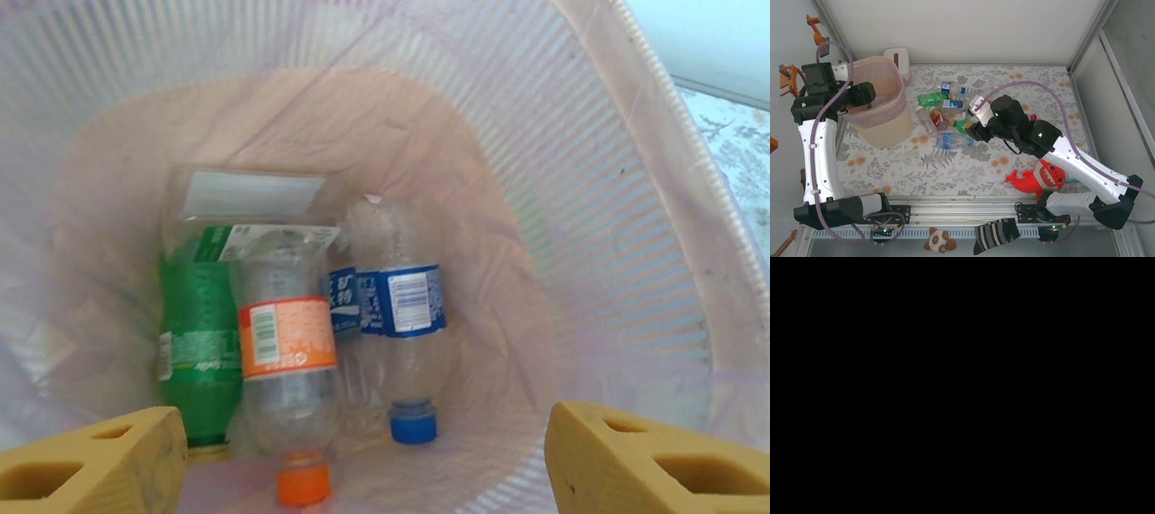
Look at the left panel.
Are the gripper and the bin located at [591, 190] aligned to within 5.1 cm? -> nope
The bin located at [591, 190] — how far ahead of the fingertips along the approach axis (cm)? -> 14.0
